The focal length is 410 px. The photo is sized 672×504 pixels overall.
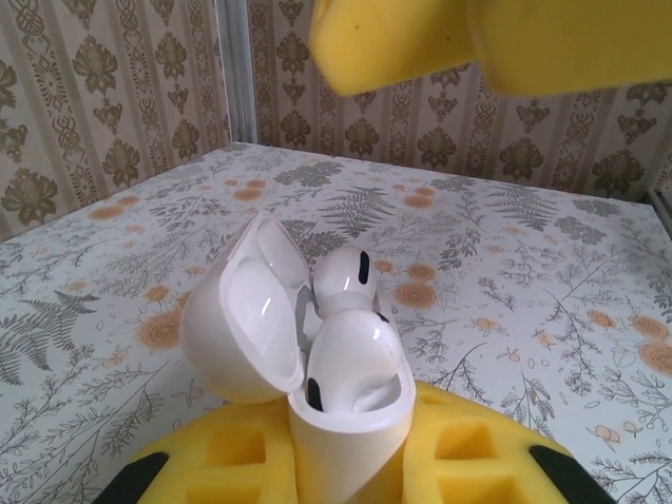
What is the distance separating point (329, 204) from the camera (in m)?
0.560

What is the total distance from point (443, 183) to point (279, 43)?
0.407m

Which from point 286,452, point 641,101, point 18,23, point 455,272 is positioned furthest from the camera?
point 641,101

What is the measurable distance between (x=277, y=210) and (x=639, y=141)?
0.530 m

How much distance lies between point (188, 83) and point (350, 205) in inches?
15.44

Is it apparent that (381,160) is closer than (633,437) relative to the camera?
No

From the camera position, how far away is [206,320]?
58 millimetres

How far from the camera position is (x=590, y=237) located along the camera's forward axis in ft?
1.599

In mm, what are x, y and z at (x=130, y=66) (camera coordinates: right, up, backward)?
(-303, 273, -604)

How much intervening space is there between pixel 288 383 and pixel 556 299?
0.384m

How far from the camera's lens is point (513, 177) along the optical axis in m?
0.687

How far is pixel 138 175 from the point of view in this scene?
65.9cm

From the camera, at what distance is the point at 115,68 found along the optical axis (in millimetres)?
583

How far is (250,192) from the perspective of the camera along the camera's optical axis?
0.589 m

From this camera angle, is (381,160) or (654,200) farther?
(381,160)

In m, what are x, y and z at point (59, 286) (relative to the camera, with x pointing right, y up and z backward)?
(-0.263, -0.033, -0.390)

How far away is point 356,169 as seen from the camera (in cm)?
67.9

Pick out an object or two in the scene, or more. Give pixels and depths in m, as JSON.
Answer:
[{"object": "open charging case", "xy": [347, 431], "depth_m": 0.059}]
